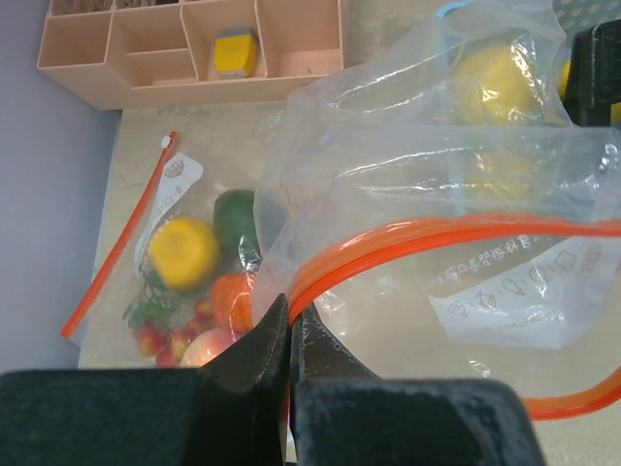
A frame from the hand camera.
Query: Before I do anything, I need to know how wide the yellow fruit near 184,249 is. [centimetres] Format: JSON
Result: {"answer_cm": 6.7}
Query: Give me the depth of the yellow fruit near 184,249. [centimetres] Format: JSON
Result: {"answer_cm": 36.3}
